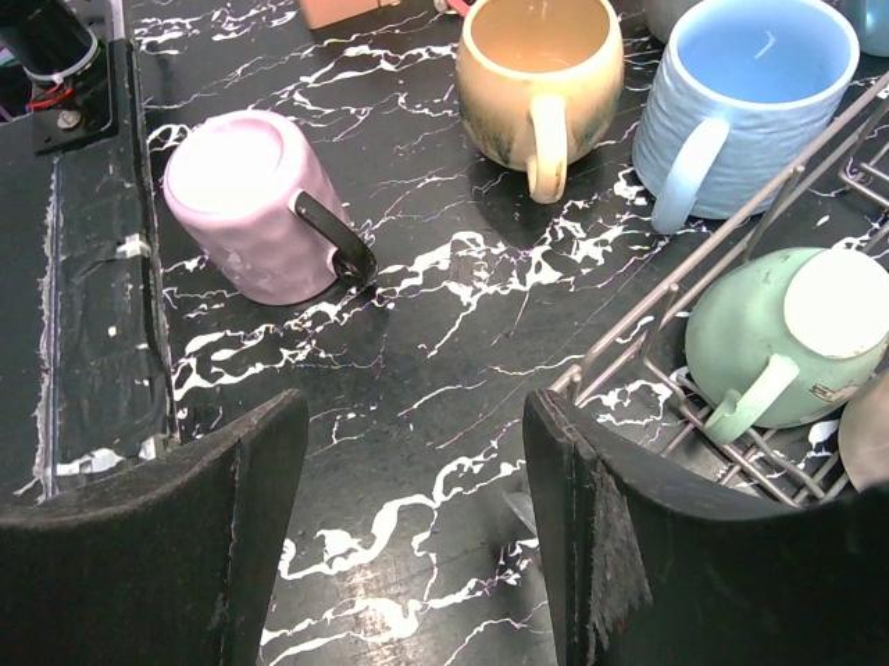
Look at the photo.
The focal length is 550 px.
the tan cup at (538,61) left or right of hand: right
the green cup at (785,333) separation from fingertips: 173 mm
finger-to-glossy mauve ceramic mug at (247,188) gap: 190 mm
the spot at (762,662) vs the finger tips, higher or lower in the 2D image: lower
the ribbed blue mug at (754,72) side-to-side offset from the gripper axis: right: 200 mm
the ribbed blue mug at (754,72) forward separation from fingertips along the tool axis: 248 mm
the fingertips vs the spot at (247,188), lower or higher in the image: lower
